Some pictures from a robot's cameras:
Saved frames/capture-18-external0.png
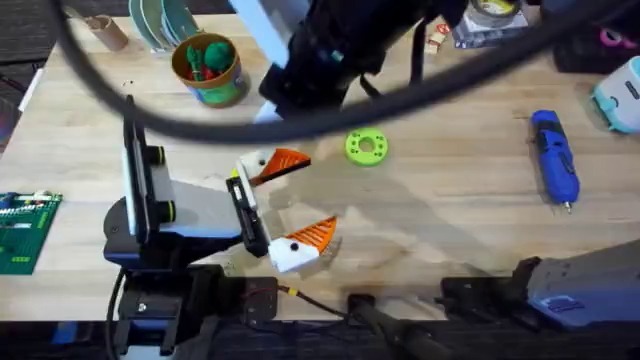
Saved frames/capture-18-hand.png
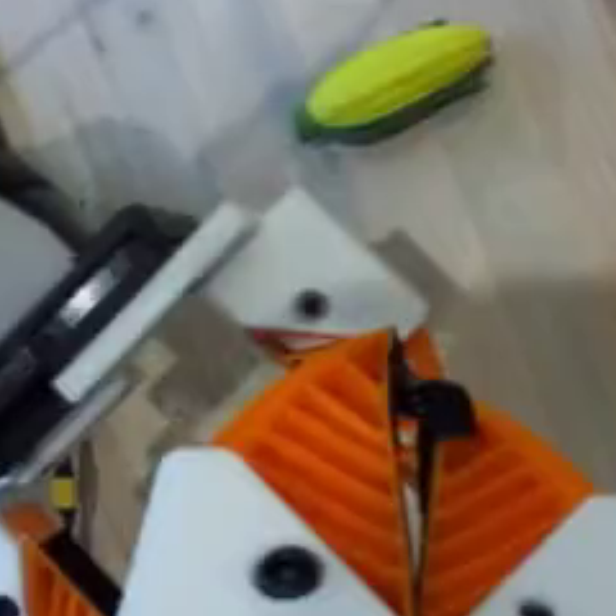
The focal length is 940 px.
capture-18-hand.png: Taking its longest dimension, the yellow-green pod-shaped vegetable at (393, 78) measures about 0.093 m.
